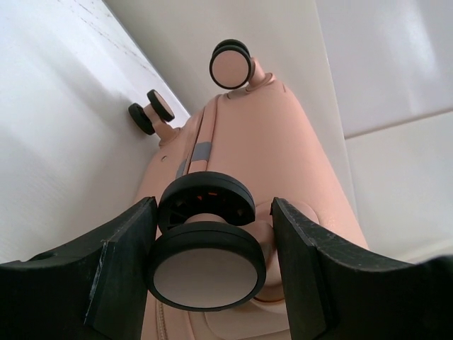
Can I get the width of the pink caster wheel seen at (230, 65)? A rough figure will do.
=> 5 centimetres
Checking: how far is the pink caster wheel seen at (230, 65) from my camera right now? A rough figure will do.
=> 31 centimetres
